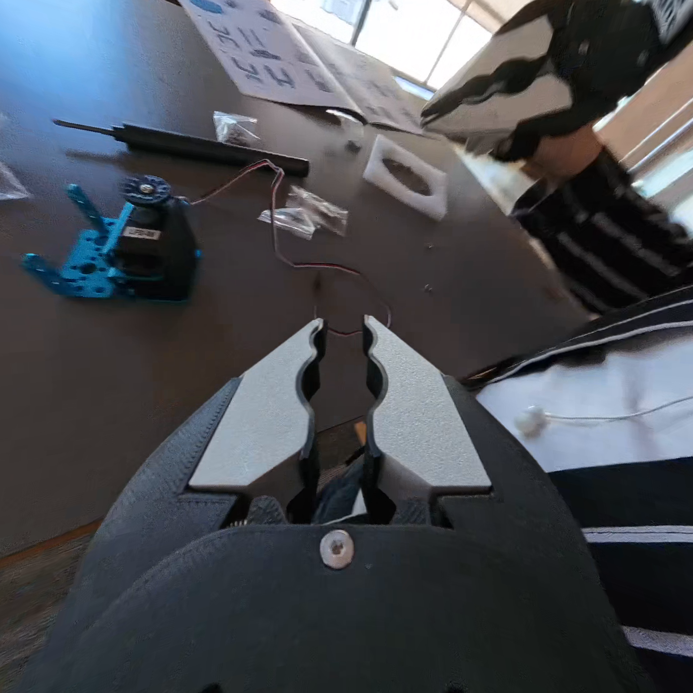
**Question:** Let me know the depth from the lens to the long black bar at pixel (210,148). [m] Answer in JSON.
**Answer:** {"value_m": 0.246}

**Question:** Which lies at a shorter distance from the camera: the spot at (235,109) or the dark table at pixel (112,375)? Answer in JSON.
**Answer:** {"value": "dark table at pixel (112,375)"}

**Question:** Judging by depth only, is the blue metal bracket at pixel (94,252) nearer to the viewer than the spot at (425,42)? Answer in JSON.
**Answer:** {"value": true}

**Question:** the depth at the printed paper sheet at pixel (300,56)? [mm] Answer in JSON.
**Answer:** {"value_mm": 441}

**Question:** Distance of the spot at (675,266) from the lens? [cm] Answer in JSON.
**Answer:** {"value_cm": 29.8}

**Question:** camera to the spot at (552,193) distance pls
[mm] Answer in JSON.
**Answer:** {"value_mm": 299}

